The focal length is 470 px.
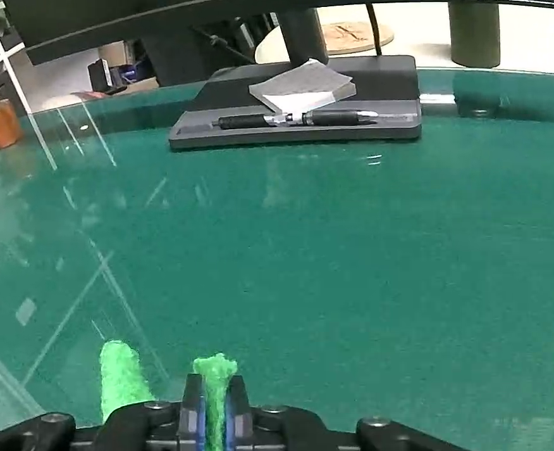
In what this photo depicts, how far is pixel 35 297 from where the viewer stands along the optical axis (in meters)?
0.300

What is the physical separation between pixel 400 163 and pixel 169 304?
0.661 feet

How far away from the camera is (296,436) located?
85 mm

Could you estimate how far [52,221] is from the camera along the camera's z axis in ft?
1.250

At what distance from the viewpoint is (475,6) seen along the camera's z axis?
548mm

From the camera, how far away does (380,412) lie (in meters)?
0.194

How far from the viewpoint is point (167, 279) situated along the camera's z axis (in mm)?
291

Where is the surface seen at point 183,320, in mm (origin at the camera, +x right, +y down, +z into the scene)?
(-53, 54, 259)

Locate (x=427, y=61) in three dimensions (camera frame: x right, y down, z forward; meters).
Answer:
(0.225, -0.244, 0.640)

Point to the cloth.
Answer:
(215, 384)

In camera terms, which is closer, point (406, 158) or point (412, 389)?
point (412, 389)

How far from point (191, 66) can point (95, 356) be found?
6.417 feet

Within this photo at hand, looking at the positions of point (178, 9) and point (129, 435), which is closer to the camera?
point (129, 435)

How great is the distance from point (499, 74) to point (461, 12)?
0.162 meters

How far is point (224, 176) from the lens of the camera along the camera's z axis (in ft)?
1.243

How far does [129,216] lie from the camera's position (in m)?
0.360

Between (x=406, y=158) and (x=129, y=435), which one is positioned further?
(x=406, y=158)

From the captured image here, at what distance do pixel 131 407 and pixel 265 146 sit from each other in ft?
1.084
